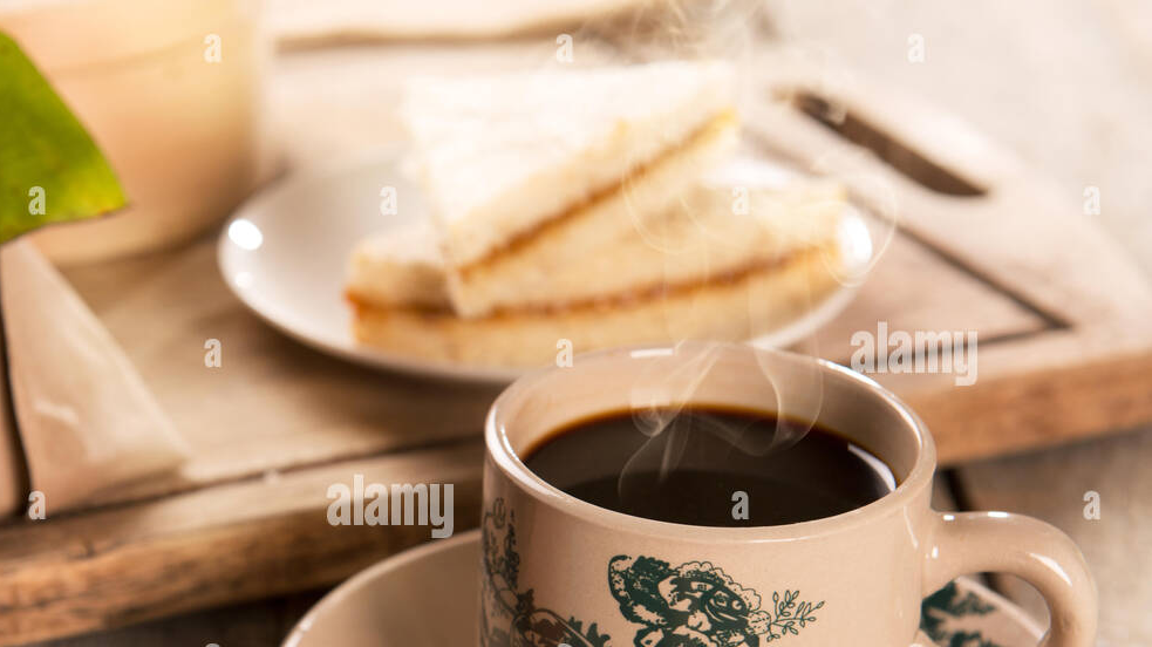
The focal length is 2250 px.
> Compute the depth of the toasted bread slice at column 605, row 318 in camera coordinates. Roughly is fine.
21 in
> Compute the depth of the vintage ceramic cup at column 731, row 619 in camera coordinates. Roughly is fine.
14 in
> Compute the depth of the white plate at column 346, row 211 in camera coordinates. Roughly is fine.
23 in
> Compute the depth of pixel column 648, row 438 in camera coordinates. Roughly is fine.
15 in
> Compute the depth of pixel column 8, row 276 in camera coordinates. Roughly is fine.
18 in
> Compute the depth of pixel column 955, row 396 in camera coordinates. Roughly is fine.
19 in
